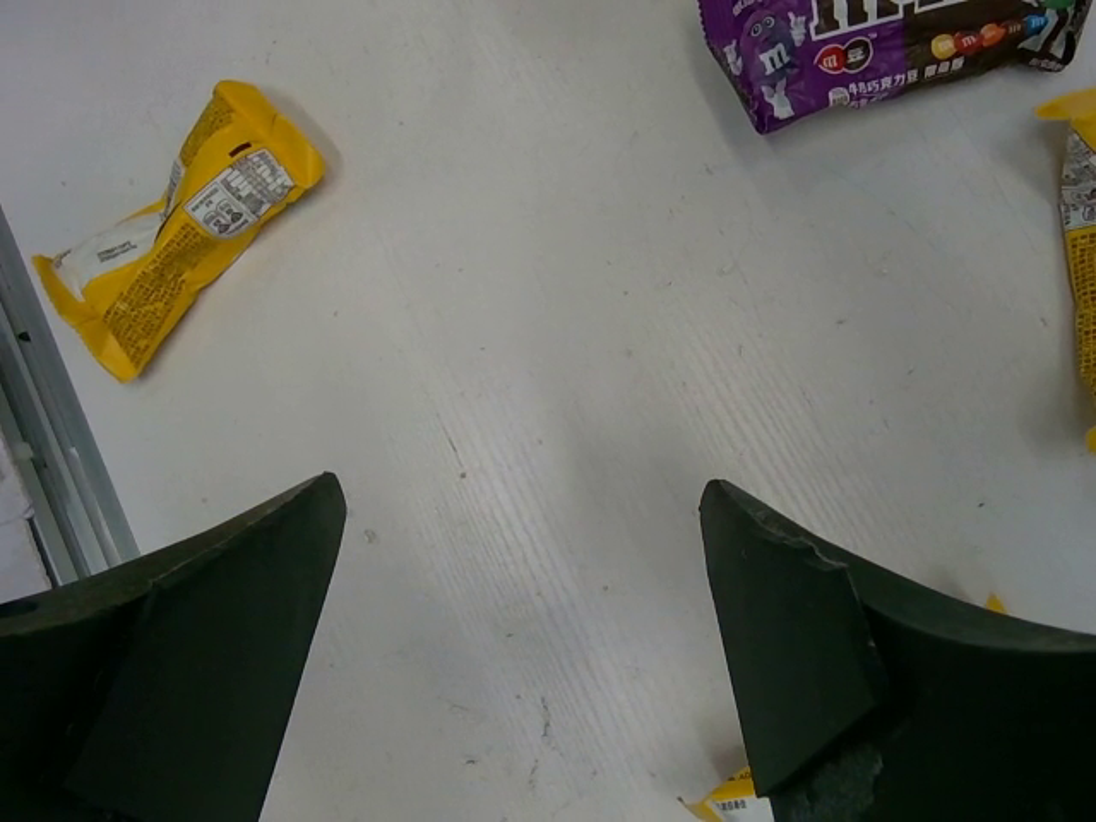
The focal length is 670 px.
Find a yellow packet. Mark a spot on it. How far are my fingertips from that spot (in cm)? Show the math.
Where the fingertips would meet: at (520, 496), depth ≈ 14.9 cm
Yellow packet: at (120, 286), depth ≈ 28.4 cm
Ahead = object depth - fingertip depth = 28.4 - 14.9 = 13.5 cm
Right of the fingertips ≈ -17.7 cm
Down from the fingertips ≈ -7.4 cm
Straight-line distance = sqrt(ahead^2 + right^2 + down^2) = sqrt(13.5^2 + (-17.7)^2 + (-7.4)^2) = 23.5 cm
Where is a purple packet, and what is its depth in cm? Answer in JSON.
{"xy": [797, 59], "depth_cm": 22.9}
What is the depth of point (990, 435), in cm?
23.8
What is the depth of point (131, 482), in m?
0.305
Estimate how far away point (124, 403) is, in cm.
30.7
